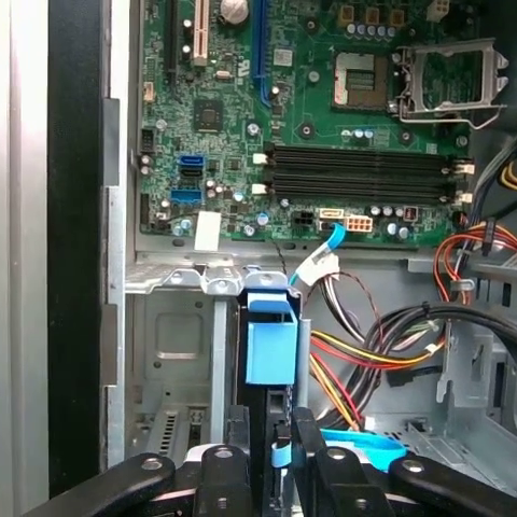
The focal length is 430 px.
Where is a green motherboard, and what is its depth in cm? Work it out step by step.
Position in the image: (276, 131)
Edge pixels: (142, 117), (465, 124)
Apparent size = √((465 - 142)² + (124 - 117)²) = 323 px
Physical size ≈ 24.1 cm
Depth = focal length × physical size / apparent size = 430 × 24.1 / 323 = 32.1 cm
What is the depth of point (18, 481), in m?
0.34
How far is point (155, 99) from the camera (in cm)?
30.6
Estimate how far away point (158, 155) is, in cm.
30.9
